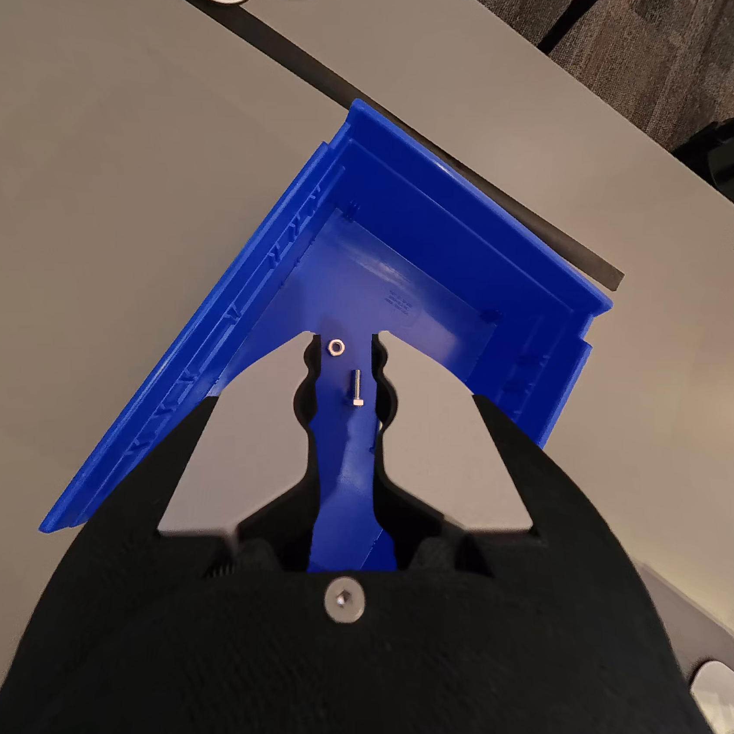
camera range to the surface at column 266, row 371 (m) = 0.10
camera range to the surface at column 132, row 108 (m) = 0.26
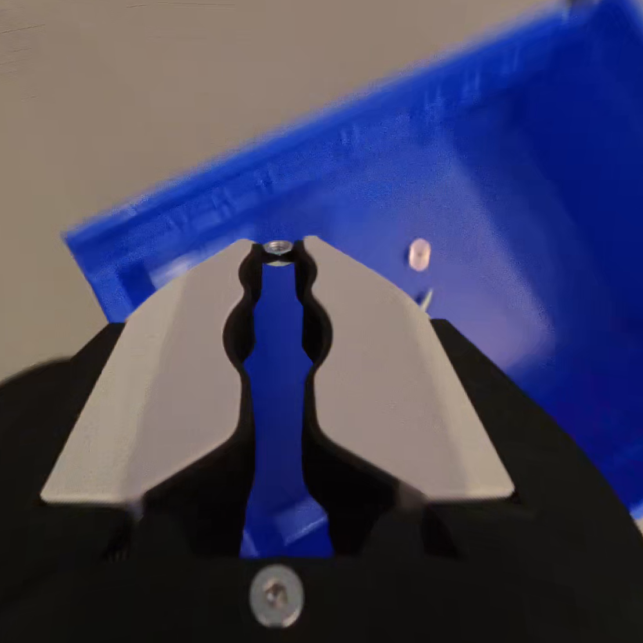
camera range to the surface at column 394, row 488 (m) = 0.07
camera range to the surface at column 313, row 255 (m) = 0.12
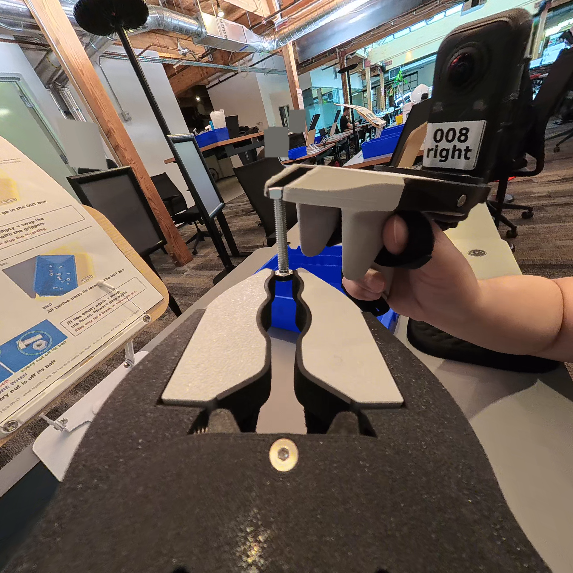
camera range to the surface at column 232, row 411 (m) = 0.07
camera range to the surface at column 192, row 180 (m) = 0.91
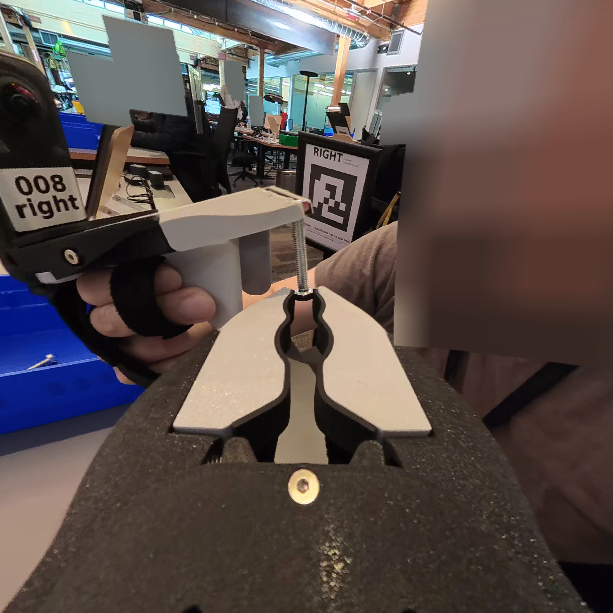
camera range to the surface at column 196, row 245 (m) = 0.10
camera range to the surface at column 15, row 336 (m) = 0.41
